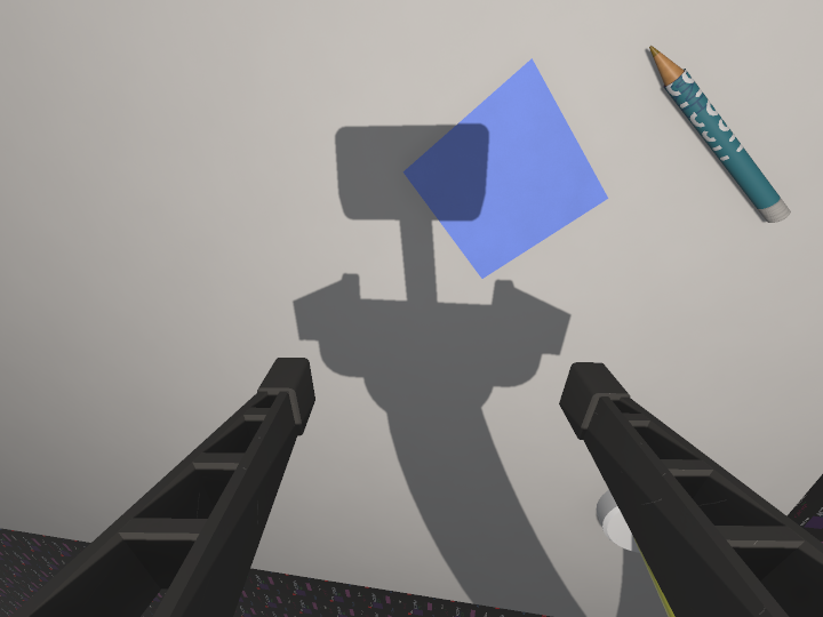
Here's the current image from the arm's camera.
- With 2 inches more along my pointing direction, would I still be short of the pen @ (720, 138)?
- yes
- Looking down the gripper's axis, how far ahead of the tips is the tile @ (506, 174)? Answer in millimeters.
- Around 137 millimeters to go.
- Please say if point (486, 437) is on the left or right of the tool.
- Should be right.
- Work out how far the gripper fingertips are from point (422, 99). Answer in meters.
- Roughly 0.17 meters.
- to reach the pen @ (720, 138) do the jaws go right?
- yes
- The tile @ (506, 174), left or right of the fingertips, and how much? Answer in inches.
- Around 2 inches to the right.
